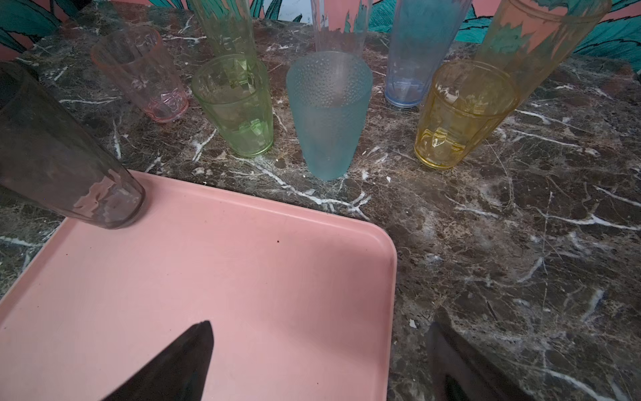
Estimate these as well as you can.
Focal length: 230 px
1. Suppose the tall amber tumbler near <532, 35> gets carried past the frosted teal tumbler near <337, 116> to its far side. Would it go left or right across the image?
left
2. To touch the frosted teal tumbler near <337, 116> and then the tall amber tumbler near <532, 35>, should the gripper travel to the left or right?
right
